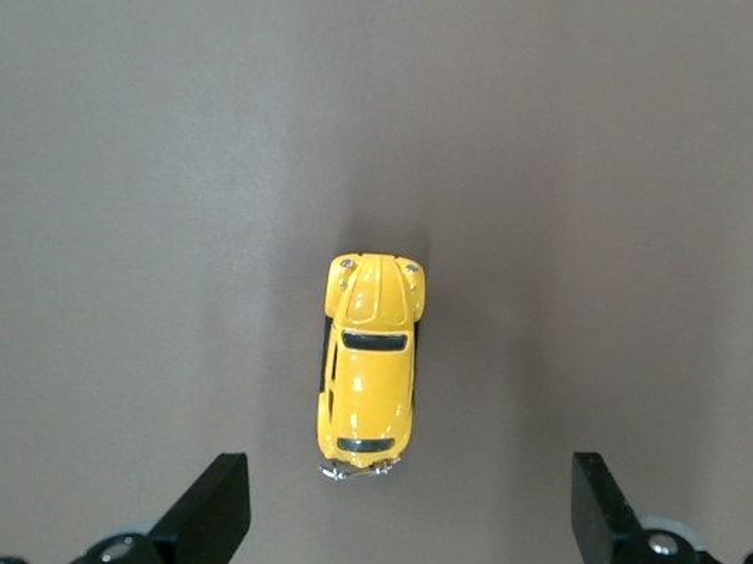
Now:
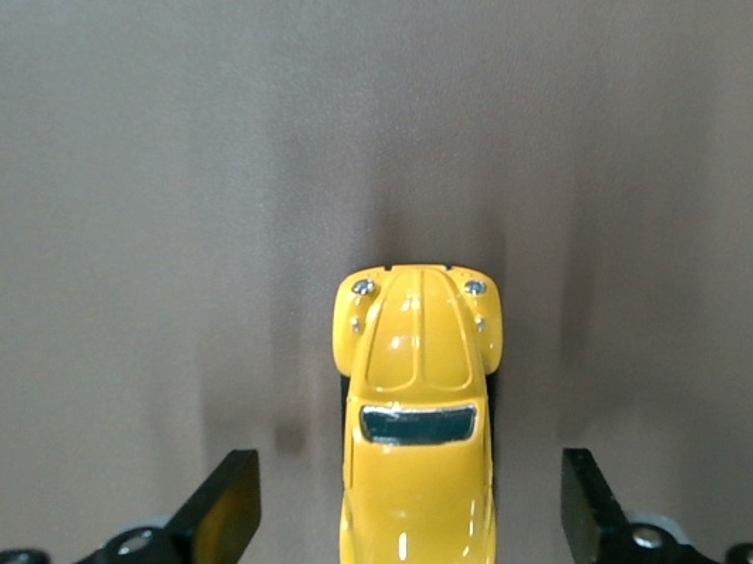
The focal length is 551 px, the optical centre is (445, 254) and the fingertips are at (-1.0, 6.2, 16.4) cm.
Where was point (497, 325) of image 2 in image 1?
[422, 293]
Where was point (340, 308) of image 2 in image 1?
[333, 274]
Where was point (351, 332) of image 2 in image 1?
[339, 288]
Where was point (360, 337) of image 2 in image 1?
[344, 291]
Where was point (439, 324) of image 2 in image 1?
[389, 287]
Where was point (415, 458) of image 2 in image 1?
[371, 358]
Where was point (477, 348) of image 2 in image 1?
[410, 303]
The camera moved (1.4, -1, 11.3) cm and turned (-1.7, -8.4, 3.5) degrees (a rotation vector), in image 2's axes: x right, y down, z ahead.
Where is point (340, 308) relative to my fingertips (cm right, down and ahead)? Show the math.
In image 1: (333, 274)
Lens distortion: small
Corrected for the turn = (333, 274) rotated by (1.7, 8.4, -3.5) degrees = (416, 262)
Parallax in x = 416 - 340 = 76 px
Pixels from centre = 416 - 445 = -29 px
Depth = (focal length * move right - pixels from centre * move ahead) / parallax = (551 * 1.4 - (-29) * 11.3) / 76 = (771.4 - (-327.7)) / 76 = 1099.1 / 76 = 14.5 cm
Right of the camera = (x - centre x) * depth / focal length = (340 - 445) * 14.5 / 551 = -2.8 cm
Down from the camera = (y - centre y) * depth / focal length = (308 - 254) * 14.5 / 551 = 1.4 cm
From the fingertips = (right, down, depth) - fingertips = (-2.8, 1.4, 14.5) - (-1.0, 6.2, 16.4) = (-1.8, -4.8, -1.9) cm
Between the fingers? no
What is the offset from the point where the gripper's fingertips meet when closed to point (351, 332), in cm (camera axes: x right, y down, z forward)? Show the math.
In image 1: (339, 288)
Lens distortion: small
Corrected for the turn = (339, 288) rotated by (1.7, 8.4, -3.5) degrees = (423, 275)
Parallax in x = 423 - 351 = 72 px
Pixels from centre = 423 - 445 = -22 px
Depth = (focal length * move right - pixels from centre * move ahead) / parallax = (551 * 1.4 - (-22) * 11.3) / 72 = (771.4 - (-248.6)) / 72 = 1020 / 72 = 14.2 cm
Right of the camera = (x - centre x) * depth / focal length = (351 - 445) * 14.2 / 551 = -2.4 cm
Down from the camera = (y - centre y) * depth / focal length = (332 - 254) * 14.2 / 551 = 2.0 cm
From the fingertips = (right, down, depth) - fingertips = (-2.4, 2.0, 14.2) - (-1.0, 6.2, 16.4) = (-1.4, -4.2, -2.2) cm
Between the fingers? no
